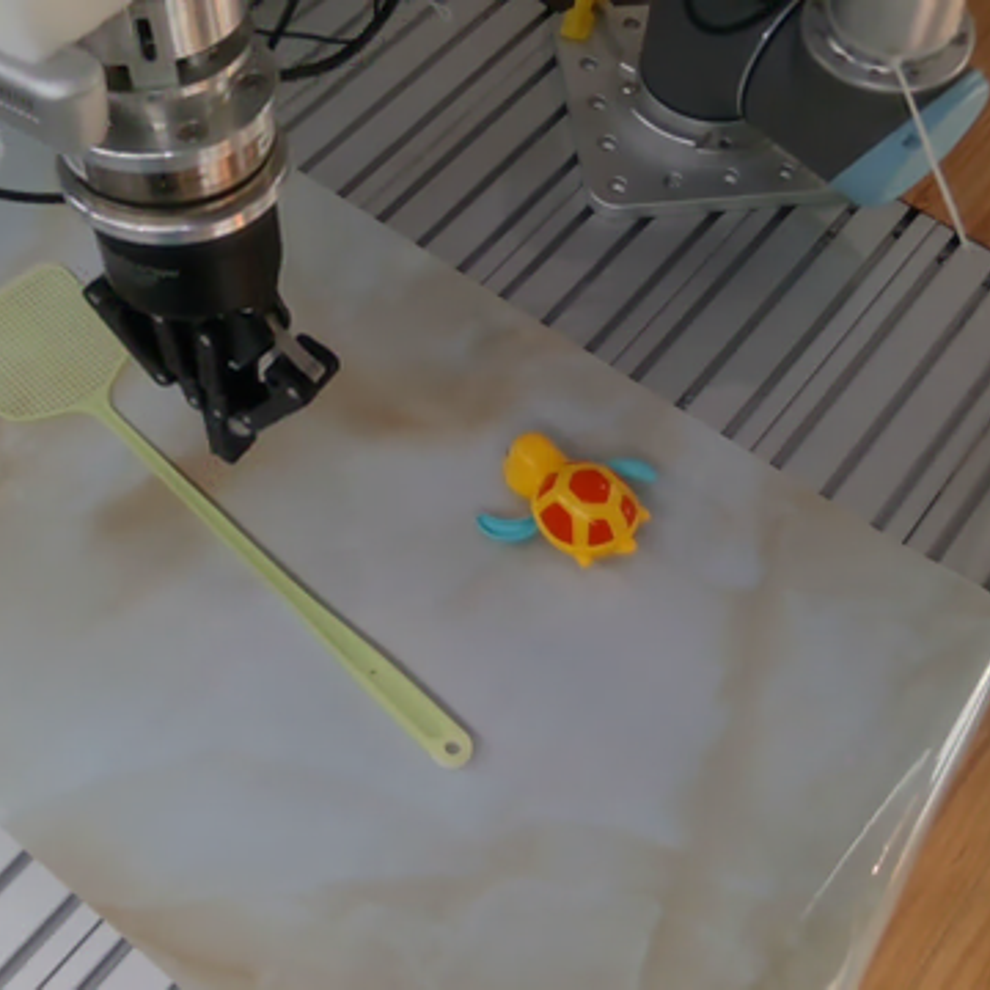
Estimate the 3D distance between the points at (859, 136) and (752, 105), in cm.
9.2
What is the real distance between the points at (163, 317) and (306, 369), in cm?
6.6
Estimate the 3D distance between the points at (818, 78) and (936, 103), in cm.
7.8
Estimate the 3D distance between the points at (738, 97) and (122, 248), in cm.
58.7
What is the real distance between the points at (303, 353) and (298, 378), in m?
0.011
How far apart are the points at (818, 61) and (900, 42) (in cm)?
6.0
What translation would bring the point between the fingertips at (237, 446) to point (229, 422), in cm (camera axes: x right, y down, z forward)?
0.3, -1.0, -4.0
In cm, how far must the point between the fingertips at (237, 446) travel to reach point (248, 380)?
5.1
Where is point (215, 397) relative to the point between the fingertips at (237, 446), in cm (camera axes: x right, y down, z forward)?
-0.2, -2.1, -5.0
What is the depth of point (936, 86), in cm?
82.9
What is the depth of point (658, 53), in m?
0.971
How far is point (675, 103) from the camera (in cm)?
98.9
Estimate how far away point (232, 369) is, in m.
0.564
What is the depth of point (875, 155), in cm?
86.2
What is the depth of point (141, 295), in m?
0.508
